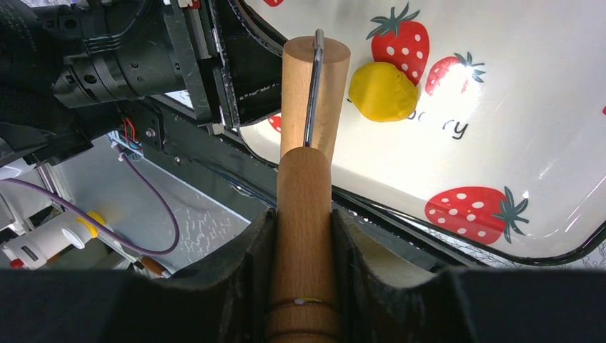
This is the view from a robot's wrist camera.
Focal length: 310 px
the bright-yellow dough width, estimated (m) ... 0.06
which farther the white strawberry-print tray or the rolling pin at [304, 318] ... white strawberry-print tray
